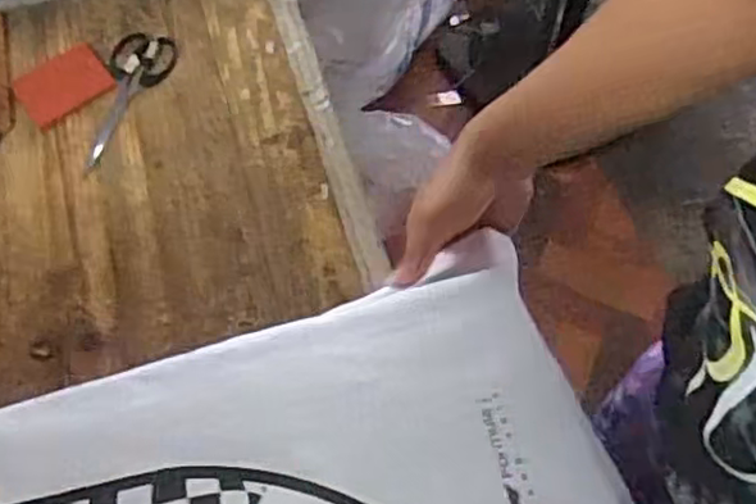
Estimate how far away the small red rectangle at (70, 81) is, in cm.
85.2
